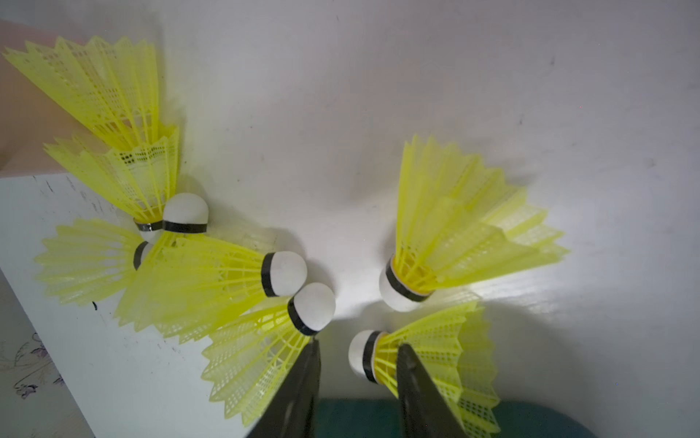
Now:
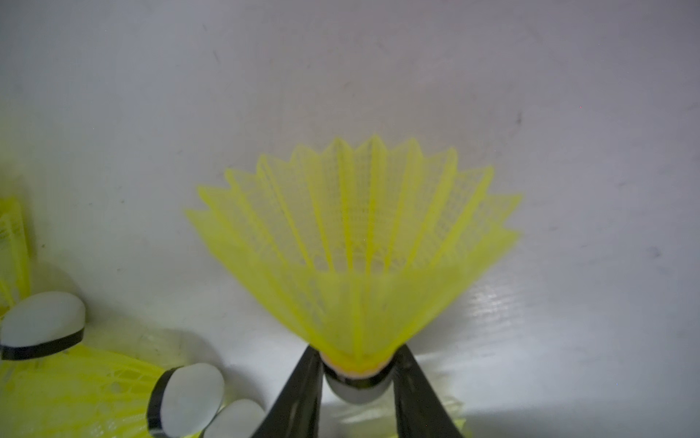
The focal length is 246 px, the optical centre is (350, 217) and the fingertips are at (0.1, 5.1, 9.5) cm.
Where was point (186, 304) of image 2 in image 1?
[285, 207]
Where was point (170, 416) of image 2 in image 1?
[277, 275]
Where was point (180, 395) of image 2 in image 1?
[283, 263]
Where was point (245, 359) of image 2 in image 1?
[322, 254]
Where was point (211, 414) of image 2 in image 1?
[299, 285]
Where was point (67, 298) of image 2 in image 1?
[199, 199]
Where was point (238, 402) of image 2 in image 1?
[316, 282]
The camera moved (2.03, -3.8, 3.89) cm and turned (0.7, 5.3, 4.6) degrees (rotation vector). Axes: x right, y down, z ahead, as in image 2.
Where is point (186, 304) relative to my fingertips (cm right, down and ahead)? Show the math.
Match in image 1: (285, 207)
Lens distortion: small
With the camera's turn undone = (285, 207) rotated by (-0.7, -5.3, -4.6) degrees = (260, 216)
Parallax in y = 216 − 304 = -88 px
Pixels from centre = 216 − 217 = -1 px
Depth = (focal length × move down − pixels from centre × move ahead) / parallax = (246 × (-3.8) − (-1) × 3.89) / (-88) = (-934.8 − (-3.89)) / (-88) = -930.91 / (-88) = 10.6 cm
Right of the camera ≈ -7.1 cm
Down from the camera ≈ 3.5 cm
From the fingertips = (right, down, depth) − fingertips = (-7.1, 3.5, 10.6) − (0.1, 5.1, 9.5) = (-7.2, -1.6, 1.1) cm
Would the fingertips close on that exact spot? no
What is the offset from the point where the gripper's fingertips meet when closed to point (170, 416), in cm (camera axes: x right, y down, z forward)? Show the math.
Match in image 1: (277, 275)
Lens distortion: small
With the camera's turn undone = (277, 275) rotated by (-0.7, -5.3, -4.6) degrees = (256, 287)
Parallax in y = 287 − 416 = -129 px
Pixels from centre = 287 − 217 = 70 px
Depth = (focal length × move down − pixels from centre × move ahead) / parallax = (246 × (-3.8) − 70 × 3.89) / (-129) = (-934.8 − 272.3) / (-129) = -1207.1 / (-129) = 9.4 cm
Right of the camera ≈ -6.9 cm
Down from the camera ≈ 7.1 cm
From the fingertips = (right, down, depth) − fingertips = (-6.9, 7.1, 9.4) − (0.1, 5.1, 9.5) = (-7.0, 2.0, -0.1) cm
Would the fingertips close on that exact spot? no
